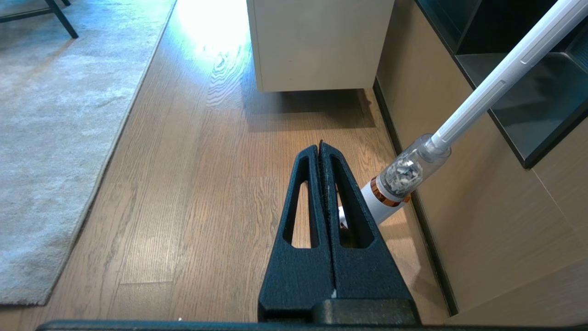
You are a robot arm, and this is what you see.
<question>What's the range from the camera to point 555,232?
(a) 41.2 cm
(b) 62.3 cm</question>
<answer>(a)</answer>
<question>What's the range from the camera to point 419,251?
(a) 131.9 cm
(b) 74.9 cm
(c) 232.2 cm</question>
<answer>(b)</answer>
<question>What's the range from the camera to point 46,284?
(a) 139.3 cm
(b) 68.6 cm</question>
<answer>(b)</answer>
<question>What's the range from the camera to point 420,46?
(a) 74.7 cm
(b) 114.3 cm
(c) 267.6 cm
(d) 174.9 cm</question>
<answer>(a)</answer>
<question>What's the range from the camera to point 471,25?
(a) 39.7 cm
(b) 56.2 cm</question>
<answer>(b)</answer>
